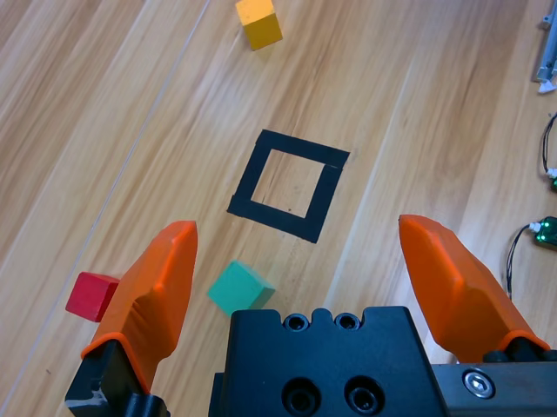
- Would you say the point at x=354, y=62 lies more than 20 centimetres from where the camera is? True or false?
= true
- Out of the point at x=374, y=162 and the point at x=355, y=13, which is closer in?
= point at x=374, y=162
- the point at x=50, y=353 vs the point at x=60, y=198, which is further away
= point at x=60, y=198
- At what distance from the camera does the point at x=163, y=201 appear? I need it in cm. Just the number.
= 39.4
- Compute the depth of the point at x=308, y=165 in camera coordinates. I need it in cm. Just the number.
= 36.2
